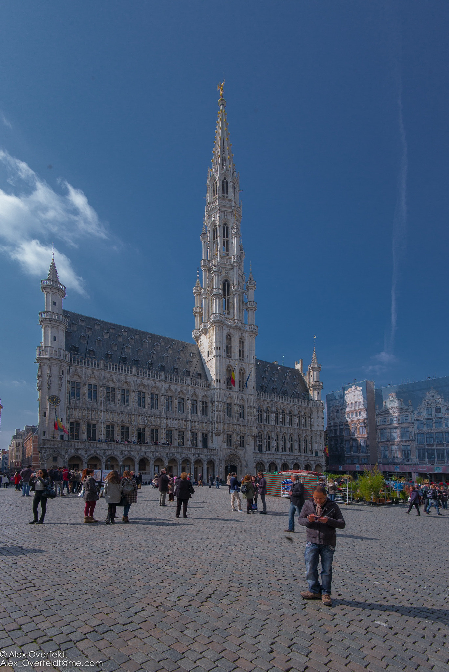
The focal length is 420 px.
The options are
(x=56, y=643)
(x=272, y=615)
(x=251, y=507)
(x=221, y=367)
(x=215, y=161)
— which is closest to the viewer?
(x=56, y=643)

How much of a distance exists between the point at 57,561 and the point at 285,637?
502cm

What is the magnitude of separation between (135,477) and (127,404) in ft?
65.6

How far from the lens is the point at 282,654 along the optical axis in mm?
4742

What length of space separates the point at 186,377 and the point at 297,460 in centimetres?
2738

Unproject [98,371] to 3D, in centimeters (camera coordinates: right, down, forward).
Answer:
(-1528, 429, 5153)

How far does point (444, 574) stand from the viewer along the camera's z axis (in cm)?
883

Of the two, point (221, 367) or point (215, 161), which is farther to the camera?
point (215, 161)

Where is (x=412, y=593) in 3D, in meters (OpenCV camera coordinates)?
(3.22, 4.40, 7.24)

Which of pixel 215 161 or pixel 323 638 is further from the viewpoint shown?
pixel 215 161

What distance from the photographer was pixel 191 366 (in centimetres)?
6562

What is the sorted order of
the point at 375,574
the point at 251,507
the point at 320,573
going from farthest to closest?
the point at 251,507
the point at 375,574
the point at 320,573

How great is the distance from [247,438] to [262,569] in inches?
2292

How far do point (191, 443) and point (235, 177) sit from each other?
4893 cm

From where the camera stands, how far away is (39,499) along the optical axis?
12570mm

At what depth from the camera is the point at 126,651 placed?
15.2 ft

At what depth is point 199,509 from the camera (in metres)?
19.3

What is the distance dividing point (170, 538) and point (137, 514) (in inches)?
229

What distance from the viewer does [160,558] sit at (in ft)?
28.4

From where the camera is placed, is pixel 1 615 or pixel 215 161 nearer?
pixel 1 615

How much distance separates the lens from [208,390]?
6378cm

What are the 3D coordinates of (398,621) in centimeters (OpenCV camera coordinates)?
(243, 398, 591)

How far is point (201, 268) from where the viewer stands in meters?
73.1
